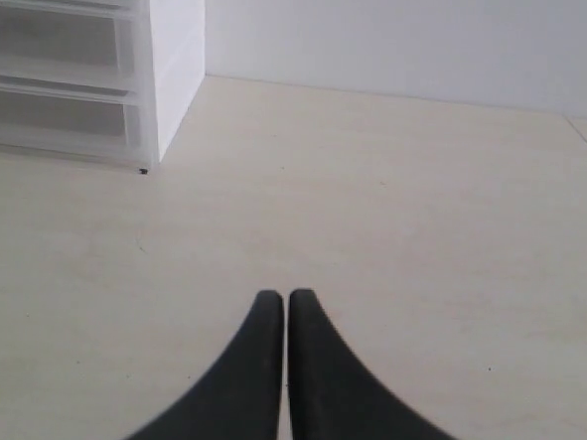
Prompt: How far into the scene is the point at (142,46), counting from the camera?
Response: 41.1 cm

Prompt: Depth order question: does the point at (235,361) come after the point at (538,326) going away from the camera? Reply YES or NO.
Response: NO

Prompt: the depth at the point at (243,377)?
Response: 7.9 cm

